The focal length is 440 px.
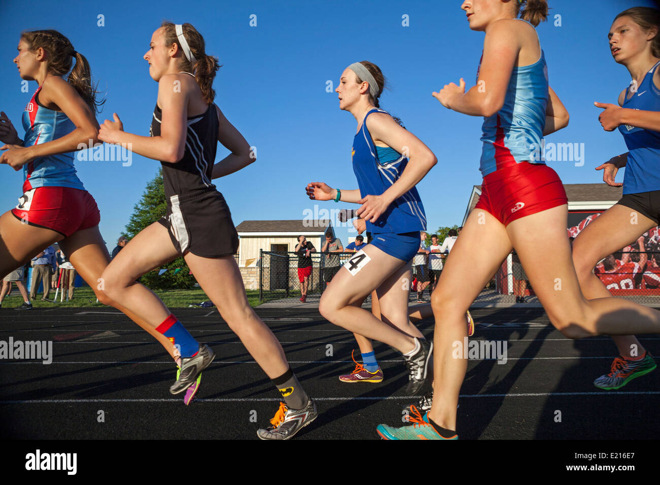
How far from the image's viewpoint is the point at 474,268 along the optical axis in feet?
7.14

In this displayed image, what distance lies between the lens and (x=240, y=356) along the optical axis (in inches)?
201

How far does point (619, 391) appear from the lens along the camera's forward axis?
11.3ft

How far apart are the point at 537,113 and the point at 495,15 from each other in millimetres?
527

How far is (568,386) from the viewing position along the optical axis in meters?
3.66

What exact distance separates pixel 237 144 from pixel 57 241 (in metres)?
1.42

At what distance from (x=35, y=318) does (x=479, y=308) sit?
10.5 metres

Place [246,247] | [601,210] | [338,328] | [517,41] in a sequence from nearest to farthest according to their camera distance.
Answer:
[517,41] < [338,328] < [601,210] < [246,247]

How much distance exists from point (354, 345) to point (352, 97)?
11.8 ft

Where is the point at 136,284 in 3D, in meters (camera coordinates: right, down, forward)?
(-1.17, 0.25, 2.68)

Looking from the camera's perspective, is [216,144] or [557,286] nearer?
[557,286]

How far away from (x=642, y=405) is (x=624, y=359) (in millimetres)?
362

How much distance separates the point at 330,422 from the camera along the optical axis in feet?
8.98

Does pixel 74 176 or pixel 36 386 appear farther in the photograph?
pixel 36 386

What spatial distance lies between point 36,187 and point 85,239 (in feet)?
1.45

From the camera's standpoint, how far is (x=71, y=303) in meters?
14.1

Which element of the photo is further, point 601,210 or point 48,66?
point 601,210

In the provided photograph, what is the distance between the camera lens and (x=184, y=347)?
2.67m

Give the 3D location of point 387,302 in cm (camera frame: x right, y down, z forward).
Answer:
(46, 47, 354)

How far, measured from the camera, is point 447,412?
2.09 m

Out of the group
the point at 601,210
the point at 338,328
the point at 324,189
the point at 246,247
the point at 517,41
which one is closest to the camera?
the point at 517,41

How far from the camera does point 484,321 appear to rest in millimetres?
8695

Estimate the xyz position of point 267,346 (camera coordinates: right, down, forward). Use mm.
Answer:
(-336, 560, 2400)
